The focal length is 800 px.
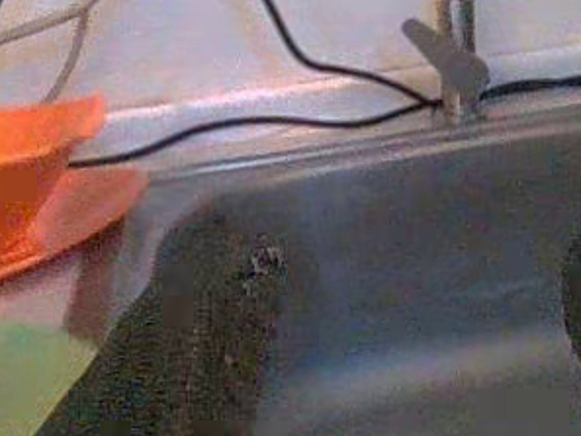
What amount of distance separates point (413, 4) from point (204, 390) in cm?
54.9

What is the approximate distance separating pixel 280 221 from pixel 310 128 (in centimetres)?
10.0

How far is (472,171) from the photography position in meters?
0.530

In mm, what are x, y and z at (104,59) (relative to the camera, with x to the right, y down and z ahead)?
(-128, -111, 558)

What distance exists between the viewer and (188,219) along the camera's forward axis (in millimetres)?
465

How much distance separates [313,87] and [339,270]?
14.3cm

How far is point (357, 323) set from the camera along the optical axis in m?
0.537

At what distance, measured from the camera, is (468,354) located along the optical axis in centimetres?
55.1

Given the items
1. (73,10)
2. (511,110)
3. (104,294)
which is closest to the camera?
(104,294)

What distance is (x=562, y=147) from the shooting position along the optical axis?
0.534m

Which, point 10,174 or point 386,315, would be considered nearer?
point 10,174

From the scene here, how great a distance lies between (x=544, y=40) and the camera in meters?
0.613

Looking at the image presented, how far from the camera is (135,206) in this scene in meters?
0.472

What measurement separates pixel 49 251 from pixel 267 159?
0.185 metres

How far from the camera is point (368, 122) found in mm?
579

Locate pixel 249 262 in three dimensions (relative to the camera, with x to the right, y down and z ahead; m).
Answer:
(-0.005, 0.005, 0.093)

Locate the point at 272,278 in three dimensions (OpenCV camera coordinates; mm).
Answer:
(-2, 8, 101)

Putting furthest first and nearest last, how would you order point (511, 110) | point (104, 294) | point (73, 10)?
point (511, 110), point (73, 10), point (104, 294)

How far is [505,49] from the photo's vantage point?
2.009ft

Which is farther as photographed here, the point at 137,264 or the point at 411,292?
the point at 411,292

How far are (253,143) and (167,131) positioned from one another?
0.063 meters

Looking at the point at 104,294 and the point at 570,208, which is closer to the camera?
the point at 104,294
